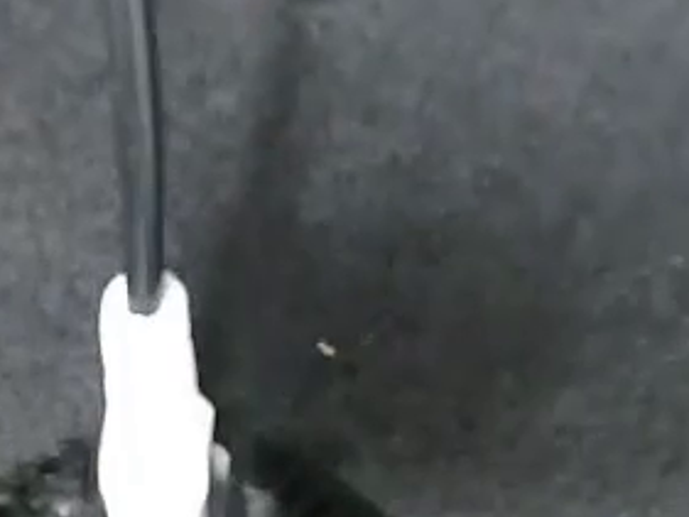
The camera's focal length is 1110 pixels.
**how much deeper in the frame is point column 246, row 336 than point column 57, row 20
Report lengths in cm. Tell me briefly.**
About 2.1 centimetres further away.

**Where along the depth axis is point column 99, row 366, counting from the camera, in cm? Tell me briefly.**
12.1 centimetres from the camera.

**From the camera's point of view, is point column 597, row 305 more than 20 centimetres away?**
no

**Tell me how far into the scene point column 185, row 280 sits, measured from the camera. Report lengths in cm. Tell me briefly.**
Roughly 11.6 centimetres.

